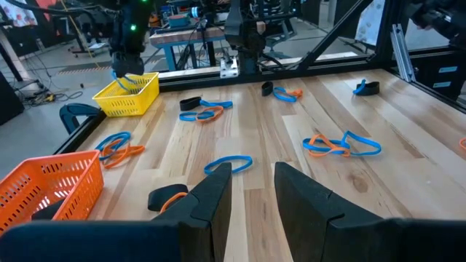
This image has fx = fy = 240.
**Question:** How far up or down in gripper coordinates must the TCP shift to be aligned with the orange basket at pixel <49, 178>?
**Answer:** down 129 millimetres

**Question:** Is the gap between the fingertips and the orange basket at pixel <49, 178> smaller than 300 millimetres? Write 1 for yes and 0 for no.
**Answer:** 0

